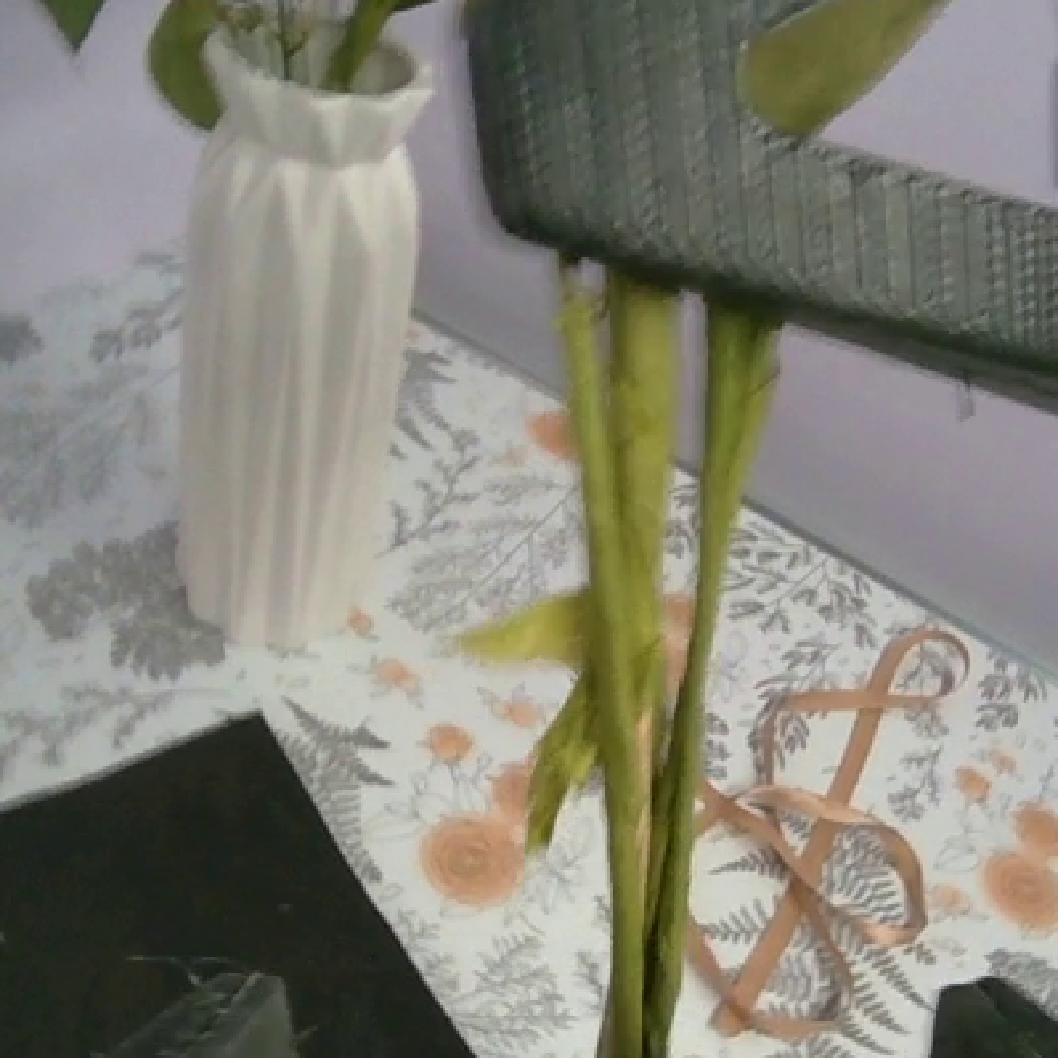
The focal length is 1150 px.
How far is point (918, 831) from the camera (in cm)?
52.5
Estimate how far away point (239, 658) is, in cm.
49.0
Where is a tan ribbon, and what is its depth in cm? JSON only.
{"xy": [749, 812], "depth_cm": 50.6}
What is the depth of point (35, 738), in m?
0.438
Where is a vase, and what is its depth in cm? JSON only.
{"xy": [303, 192], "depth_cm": 36.0}
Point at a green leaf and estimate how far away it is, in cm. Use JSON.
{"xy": [796, 51], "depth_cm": 7.2}
